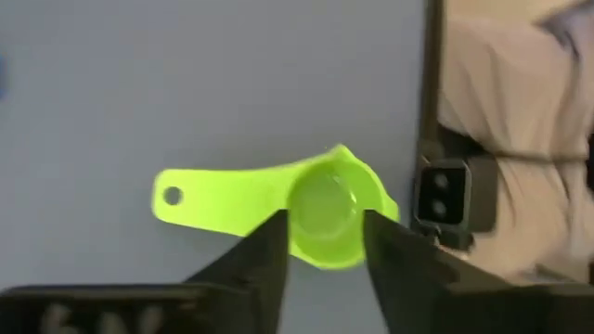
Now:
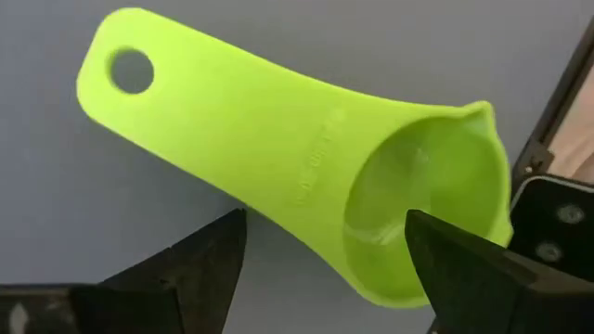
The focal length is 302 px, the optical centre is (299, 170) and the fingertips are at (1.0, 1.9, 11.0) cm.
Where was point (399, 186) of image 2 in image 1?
[332, 198]
